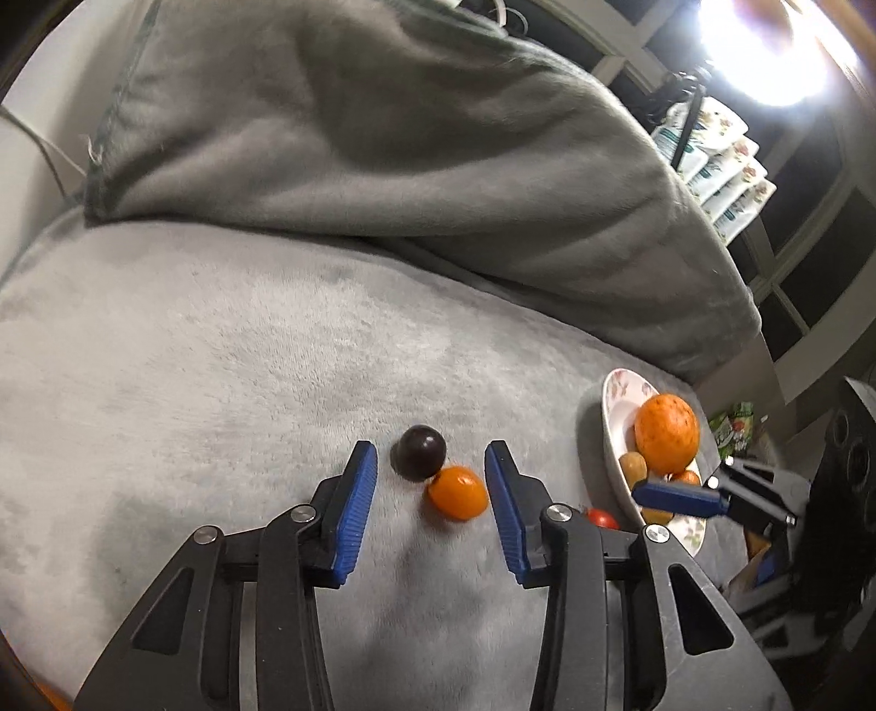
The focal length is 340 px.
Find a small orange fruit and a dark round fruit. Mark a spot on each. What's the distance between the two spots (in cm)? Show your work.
Small orange fruit: pixel (457, 493), depth ≈ 13.7 cm
Dark round fruit: pixel (420, 460), depth ≈ 14.2 cm
Difference across the image ≈ 2.1 cm
Depth difference = 14.2 - 13.7 = 0.5 cm
Distance = √(difference across the image² + depth difference²) = √(2.1² + 0.5²) = 2.2 cm
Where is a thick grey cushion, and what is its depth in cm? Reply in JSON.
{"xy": [384, 152], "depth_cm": 18.4}
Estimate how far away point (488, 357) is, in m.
0.228
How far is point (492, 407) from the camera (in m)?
0.202
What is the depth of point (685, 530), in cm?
20.1
